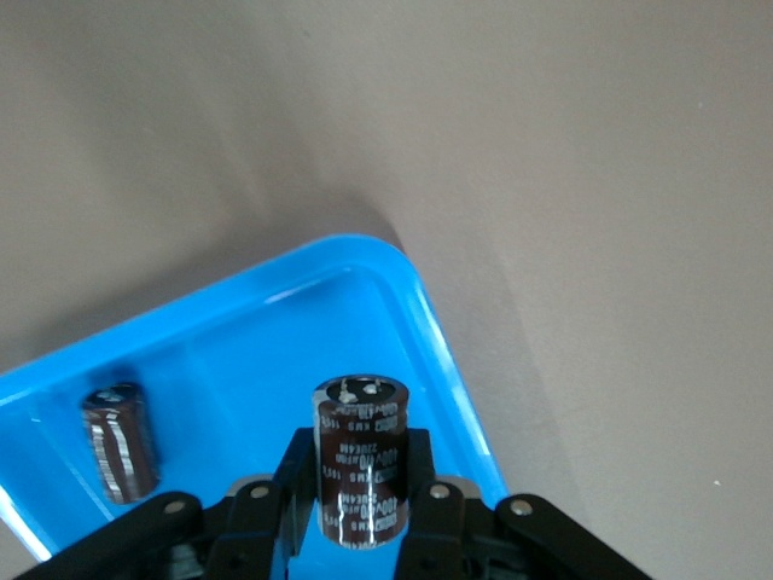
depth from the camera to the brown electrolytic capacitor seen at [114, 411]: 10in
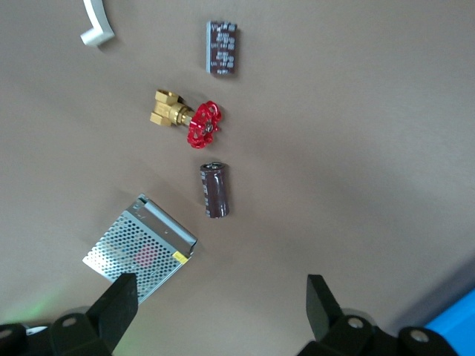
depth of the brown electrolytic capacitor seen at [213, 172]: 13in
